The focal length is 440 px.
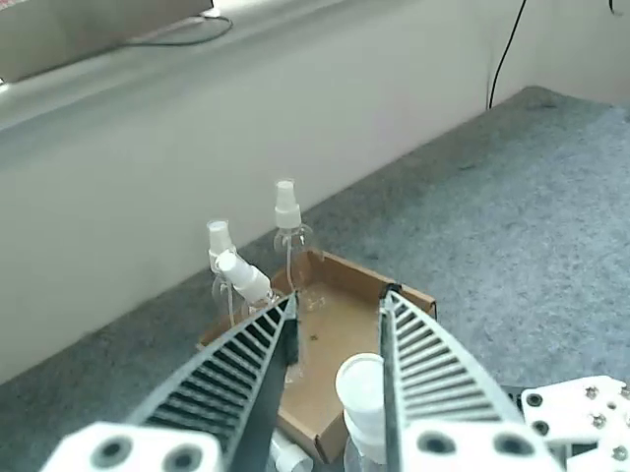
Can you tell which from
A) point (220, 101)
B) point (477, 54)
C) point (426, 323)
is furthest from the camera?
point (477, 54)

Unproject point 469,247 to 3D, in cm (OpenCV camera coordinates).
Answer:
(16.0, 1.2, 46.1)

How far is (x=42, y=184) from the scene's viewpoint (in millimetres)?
416

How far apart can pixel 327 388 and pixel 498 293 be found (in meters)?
0.178

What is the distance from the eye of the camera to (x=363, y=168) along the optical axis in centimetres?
61.6

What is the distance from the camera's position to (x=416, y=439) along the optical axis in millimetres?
75

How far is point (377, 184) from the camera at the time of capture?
0.592 m

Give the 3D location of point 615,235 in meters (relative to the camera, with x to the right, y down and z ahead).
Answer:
(0.288, 0.000, 0.427)

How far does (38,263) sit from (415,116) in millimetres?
495

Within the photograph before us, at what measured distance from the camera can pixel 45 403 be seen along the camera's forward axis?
0.435 meters

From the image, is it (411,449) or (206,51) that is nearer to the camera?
(411,449)

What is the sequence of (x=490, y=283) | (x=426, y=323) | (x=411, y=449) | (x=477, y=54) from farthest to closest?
(x=477, y=54) → (x=490, y=283) → (x=426, y=323) → (x=411, y=449)

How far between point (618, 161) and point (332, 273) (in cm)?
35.7

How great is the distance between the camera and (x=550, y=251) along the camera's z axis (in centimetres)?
43.1

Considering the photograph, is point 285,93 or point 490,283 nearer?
point 490,283

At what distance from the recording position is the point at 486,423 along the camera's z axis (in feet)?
0.267

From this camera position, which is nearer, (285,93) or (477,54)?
(285,93)

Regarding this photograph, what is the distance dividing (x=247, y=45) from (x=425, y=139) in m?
0.306

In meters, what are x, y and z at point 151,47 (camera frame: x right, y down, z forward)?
(-0.144, -0.165, 0.393)

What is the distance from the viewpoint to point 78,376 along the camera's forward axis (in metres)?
0.453

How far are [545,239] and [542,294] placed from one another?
0.075m

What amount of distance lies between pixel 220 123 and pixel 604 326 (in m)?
0.407

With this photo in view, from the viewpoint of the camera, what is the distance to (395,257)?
1.560ft
